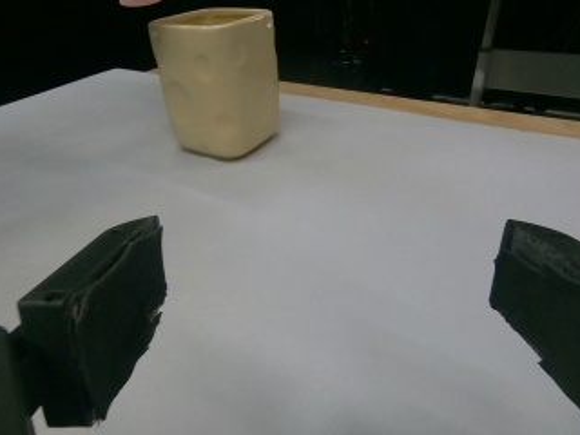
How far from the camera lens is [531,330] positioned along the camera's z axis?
3.11 inches

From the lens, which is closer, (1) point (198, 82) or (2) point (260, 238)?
(2) point (260, 238)

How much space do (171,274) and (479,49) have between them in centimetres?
164.0

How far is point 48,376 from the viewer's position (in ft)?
0.200

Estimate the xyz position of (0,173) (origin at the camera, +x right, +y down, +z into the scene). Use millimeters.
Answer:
(-266, -41, 358)

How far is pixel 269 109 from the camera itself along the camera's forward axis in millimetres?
355

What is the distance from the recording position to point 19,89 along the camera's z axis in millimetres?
732

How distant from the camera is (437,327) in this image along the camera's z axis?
0.194 m

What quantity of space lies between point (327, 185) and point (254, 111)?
0.094 meters

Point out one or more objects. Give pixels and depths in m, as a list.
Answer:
- cup (216, 80): 0.301 m

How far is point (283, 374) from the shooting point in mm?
178

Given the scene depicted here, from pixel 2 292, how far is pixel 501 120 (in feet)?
1.552

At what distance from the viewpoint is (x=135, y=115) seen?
0.462 metres

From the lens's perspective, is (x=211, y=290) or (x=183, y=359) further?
(x=211, y=290)

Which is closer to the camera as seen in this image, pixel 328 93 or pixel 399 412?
pixel 399 412

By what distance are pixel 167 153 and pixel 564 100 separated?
5.233 feet

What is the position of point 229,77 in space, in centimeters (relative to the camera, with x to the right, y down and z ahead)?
(-4.7, -10.8, 30.3)

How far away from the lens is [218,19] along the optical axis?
35.7cm
